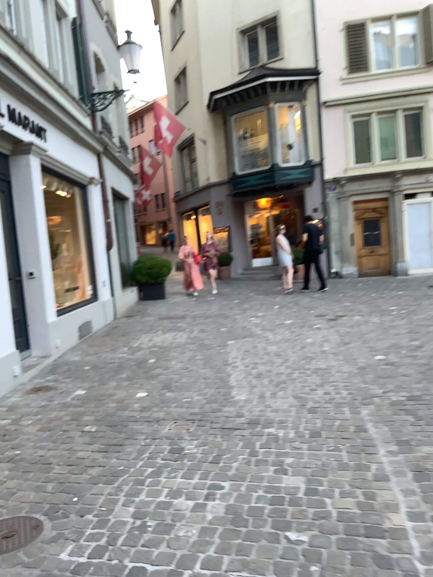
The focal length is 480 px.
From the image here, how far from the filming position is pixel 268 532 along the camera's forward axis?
7.23 ft

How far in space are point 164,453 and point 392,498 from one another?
4.51ft

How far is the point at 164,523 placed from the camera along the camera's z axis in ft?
7.63

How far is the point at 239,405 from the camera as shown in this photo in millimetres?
3863

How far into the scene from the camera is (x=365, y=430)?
324 centimetres

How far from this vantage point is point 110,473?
2857 mm

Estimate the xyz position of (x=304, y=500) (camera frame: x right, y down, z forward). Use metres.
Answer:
(0.45, 1.10, 2.44)

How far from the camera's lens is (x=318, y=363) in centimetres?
494

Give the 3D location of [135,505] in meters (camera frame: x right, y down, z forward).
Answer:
(-0.41, 1.15, 2.50)

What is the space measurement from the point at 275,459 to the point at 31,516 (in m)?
1.37

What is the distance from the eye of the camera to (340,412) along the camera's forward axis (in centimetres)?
358

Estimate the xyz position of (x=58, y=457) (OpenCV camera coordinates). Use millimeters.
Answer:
(-1009, 1128, 3115)

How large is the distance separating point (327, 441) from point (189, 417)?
108 centimetres

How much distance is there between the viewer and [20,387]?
474cm

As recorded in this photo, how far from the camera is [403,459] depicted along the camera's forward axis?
282cm
